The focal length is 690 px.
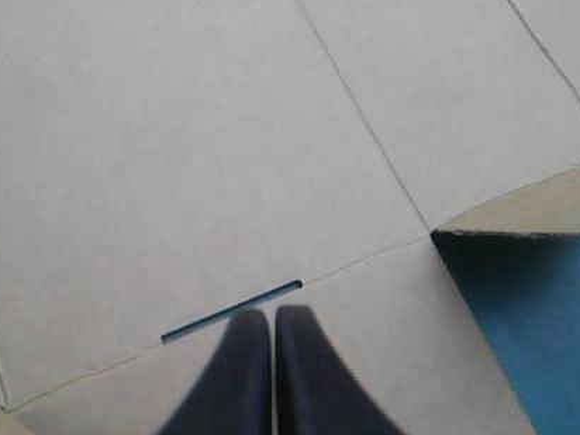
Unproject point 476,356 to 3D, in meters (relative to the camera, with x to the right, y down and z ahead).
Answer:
(0.074, 0.055, 0.285)

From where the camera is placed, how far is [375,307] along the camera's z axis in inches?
11.32

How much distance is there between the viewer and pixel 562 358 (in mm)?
289

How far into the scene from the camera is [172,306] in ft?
0.910

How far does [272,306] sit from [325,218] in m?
0.045

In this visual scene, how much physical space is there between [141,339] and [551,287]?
170 mm

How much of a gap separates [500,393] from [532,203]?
0.076m

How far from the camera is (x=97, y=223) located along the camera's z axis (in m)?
0.286

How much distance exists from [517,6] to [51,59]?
0.232m

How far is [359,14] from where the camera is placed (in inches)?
13.52

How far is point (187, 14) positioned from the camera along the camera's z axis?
0.331m

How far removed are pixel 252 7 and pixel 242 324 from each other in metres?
0.258

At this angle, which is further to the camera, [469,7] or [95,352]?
[469,7]

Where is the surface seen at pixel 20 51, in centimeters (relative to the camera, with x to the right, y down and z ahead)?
(-12.3, -7.6, 31.2)

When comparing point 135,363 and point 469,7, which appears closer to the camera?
point 135,363

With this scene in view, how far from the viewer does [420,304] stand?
0.953ft

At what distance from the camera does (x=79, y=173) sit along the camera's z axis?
293 millimetres

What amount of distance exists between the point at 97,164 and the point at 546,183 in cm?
19.6

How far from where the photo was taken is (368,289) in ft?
0.952

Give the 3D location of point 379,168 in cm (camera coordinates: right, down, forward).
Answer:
(4.0, -2.2, 31.2)
